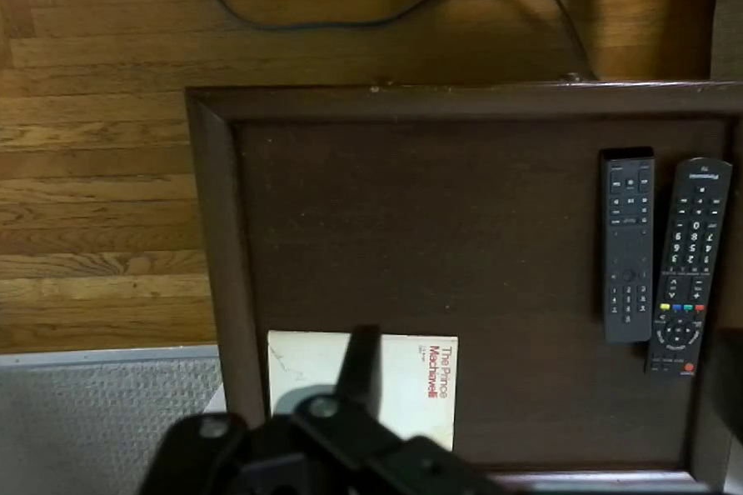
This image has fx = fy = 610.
Operator: With pixel rows counted downward from the top edge, which has the larger row number, the book or the plainer black remote at <628, 243>?
Robot: the book
Operator: To list the book ahead of the black Panasonic remote at <691, 264> when naming things across the image from one edge to the other, which edge, right or left, do you begin at?
Robot: left
Operator: Splitting the image down the middle, would the left piece hold more or less of the plainer black remote at <628, 243> than the right piece?
Robot: less
Operator: Where should a robot be, right or left of the black Panasonic remote at <691, 264>, to push it away from the side edge of the picture it's nearest?
Robot: right
Operator: Seen from the camera, in which direction would pushing the plainer black remote at <628, 243> sideways first bring it nearer to the book: right or left?
Robot: left
Operator: If the photo were a map with north at the top, would the plainer black remote at <628, 243> be north of the book?
Robot: yes
